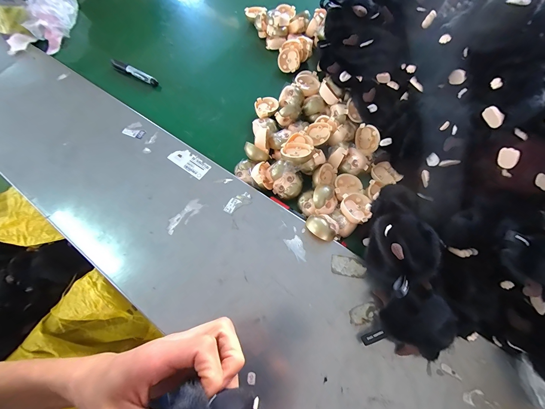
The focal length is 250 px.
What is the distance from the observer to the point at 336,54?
0.400 meters

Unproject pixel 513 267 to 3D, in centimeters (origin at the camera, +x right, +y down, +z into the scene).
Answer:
(25.4, 6.6, 26.2)

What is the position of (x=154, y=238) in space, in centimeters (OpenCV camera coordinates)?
(-18.3, 5.3, 38.6)

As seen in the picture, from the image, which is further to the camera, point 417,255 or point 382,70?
point 382,70

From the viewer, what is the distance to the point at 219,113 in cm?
51.4

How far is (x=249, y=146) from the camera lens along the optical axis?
433 mm

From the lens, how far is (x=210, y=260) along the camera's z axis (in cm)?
36.4

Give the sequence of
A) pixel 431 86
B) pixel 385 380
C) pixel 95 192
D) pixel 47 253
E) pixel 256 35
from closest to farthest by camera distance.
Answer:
1. pixel 385 380
2. pixel 431 86
3. pixel 95 192
4. pixel 47 253
5. pixel 256 35

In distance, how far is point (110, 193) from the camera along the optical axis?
16.61 inches

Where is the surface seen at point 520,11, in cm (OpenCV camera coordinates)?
(29.1, -22.6, 29.2)

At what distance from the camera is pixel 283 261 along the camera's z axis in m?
0.355

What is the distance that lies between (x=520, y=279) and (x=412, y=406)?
181 millimetres

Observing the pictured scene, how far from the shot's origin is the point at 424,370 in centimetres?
29.6

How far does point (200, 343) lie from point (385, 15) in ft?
1.635

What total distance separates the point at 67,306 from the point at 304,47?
0.717 meters

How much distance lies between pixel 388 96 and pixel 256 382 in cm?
46.6

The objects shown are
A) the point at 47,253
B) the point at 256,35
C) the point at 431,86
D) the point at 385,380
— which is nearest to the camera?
the point at 385,380

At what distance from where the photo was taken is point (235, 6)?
3.755ft

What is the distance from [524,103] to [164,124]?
1.818 ft

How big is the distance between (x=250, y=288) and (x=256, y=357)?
0.274ft

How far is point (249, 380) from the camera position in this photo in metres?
0.302

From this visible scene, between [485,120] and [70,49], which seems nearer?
[485,120]

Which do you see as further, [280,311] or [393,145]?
[393,145]
